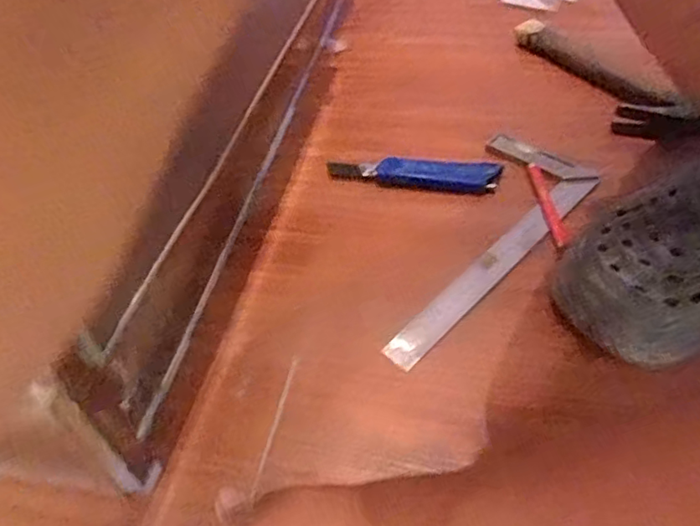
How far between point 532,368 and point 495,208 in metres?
0.18

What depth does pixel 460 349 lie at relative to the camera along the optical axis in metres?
0.45

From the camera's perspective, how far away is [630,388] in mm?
414

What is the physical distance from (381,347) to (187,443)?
16.2cm

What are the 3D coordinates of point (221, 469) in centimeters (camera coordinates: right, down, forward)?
(-8.9, 14.2, 38.8)

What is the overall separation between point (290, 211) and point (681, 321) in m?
0.35

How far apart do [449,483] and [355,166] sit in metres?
0.39

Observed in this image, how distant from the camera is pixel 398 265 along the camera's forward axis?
19.67 inches

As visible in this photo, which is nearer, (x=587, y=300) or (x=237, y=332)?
(x=587, y=300)

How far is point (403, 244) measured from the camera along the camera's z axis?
0.52 m

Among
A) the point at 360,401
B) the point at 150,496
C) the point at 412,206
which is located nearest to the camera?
the point at 150,496

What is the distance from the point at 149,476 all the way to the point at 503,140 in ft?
1.55

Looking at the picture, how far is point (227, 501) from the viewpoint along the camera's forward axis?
37.1 cm

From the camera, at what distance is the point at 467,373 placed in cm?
43.2

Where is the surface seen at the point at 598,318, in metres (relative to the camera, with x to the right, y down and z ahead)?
(0.180, 0.040, 0.407)

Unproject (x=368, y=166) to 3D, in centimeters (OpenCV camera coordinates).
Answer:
(2.0, -10.3, 59.9)

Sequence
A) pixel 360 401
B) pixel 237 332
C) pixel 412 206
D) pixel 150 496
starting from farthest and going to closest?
pixel 412 206, pixel 237 332, pixel 360 401, pixel 150 496

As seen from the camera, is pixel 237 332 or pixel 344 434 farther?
pixel 237 332

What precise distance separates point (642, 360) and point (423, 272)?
18.2 cm

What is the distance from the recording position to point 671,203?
1.446ft

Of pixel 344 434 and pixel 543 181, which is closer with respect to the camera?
pixel 344 434

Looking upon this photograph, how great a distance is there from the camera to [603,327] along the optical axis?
406 millimetres

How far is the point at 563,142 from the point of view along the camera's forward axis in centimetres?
62.3
